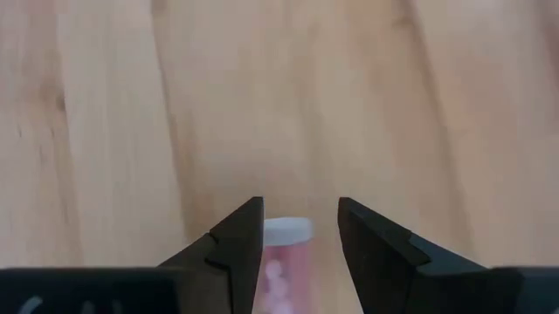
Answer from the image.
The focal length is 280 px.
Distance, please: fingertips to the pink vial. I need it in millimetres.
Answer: 45 mm
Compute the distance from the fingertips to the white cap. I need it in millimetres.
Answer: 25 mm
